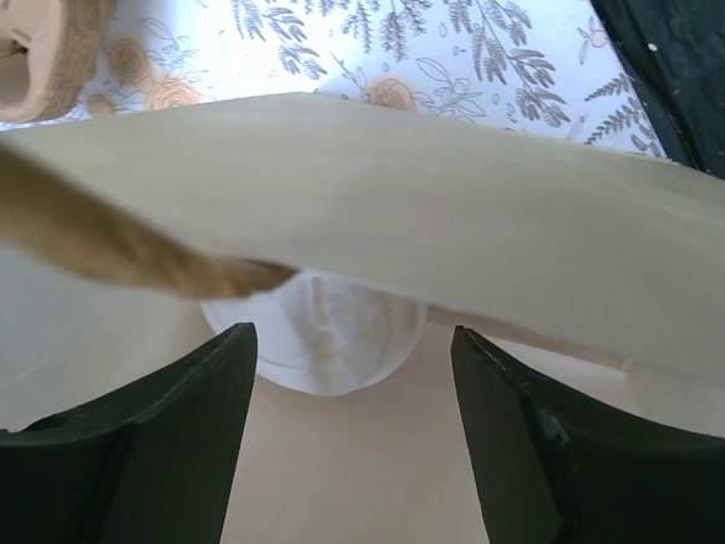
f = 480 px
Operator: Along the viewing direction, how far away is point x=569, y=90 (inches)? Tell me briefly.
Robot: Close to 10.5 inches.
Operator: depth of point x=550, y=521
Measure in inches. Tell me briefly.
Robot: 3.0 inches.
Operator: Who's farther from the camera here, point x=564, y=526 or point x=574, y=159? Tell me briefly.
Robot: Point x=574, y=159, by depth.
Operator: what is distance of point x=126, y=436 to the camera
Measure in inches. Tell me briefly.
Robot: Depth: 2.7 inches.
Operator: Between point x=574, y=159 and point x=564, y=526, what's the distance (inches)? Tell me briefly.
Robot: 9.4 inches
